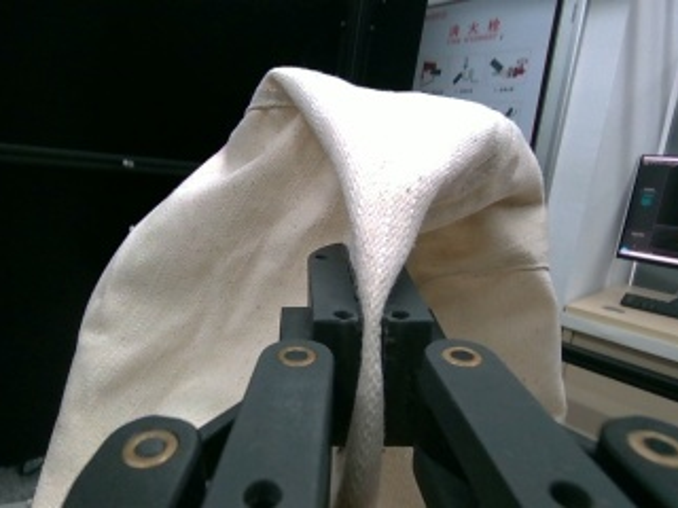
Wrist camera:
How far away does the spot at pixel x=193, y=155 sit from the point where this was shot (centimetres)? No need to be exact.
125 centimetres
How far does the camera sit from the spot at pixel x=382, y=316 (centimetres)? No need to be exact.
8 centimetres
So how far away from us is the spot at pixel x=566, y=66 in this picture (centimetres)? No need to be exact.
122 centimetres
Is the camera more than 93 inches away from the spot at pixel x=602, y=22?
Nope
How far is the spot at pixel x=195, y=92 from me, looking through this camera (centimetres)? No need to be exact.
120 centimetres
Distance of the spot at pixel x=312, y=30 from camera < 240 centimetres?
Yep
